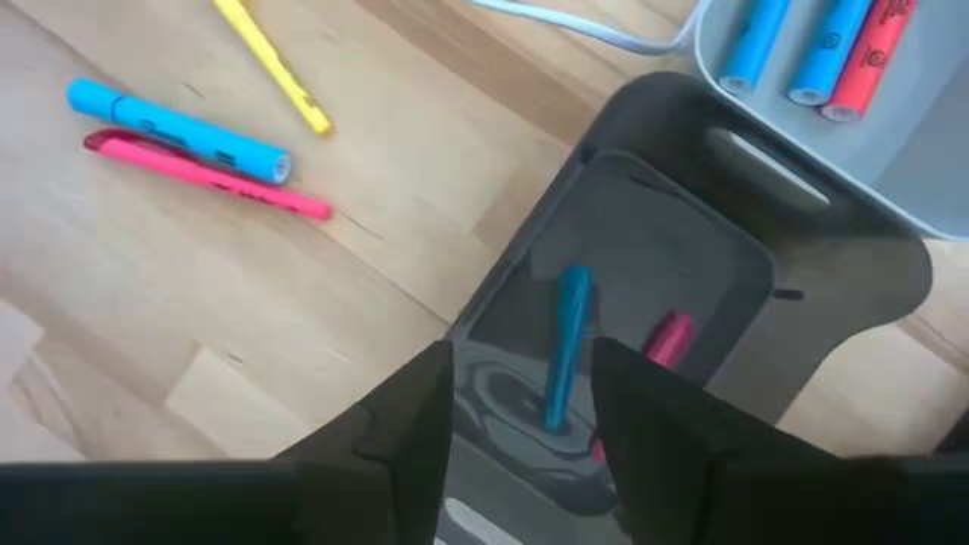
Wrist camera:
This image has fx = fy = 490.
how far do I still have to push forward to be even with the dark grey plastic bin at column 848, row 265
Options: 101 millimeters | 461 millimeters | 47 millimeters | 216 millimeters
101 millimeters
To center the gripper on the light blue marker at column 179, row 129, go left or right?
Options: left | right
left
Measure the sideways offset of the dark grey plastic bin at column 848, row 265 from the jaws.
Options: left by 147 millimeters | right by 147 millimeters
right by 147 millimeters
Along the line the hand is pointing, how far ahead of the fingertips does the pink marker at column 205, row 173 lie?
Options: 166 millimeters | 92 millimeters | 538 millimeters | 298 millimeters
166 millimeters
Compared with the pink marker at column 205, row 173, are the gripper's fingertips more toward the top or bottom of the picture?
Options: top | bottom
bottom
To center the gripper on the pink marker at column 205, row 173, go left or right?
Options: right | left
left
